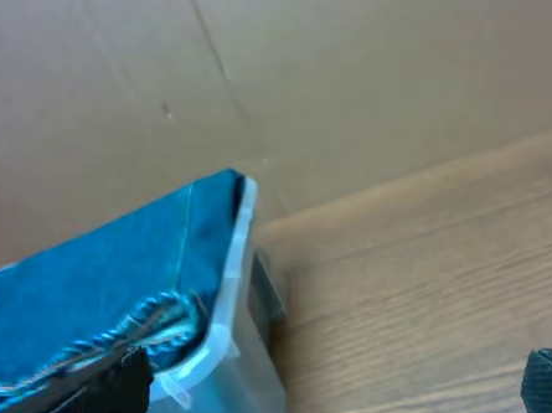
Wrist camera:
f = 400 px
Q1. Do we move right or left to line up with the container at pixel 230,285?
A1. left

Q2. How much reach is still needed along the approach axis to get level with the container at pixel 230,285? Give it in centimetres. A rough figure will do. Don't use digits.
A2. sixteen centimetres

